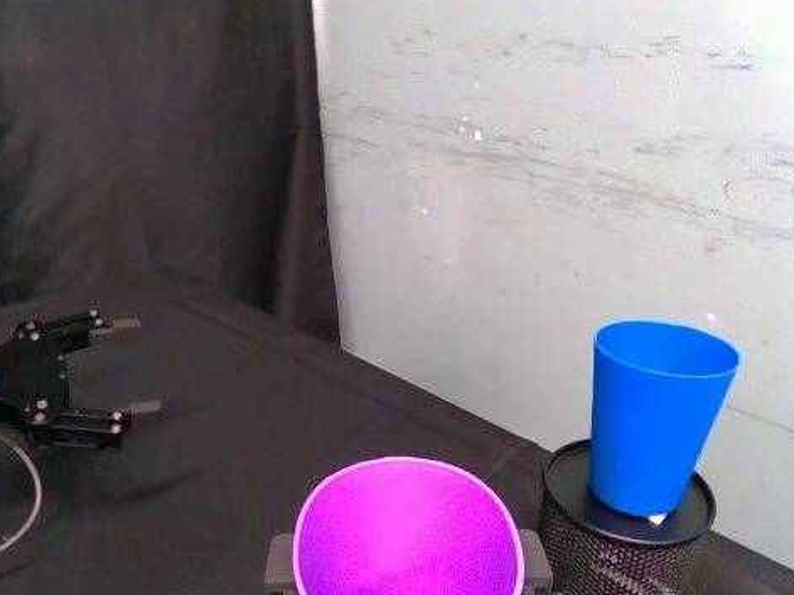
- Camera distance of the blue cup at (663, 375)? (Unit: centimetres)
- 28.1 centimetres
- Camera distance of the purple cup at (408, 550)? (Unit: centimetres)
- 17.3 centimetres
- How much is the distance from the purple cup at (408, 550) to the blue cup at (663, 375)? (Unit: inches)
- 6.4 inches
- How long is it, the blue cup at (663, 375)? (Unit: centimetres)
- 9.6 centimetres
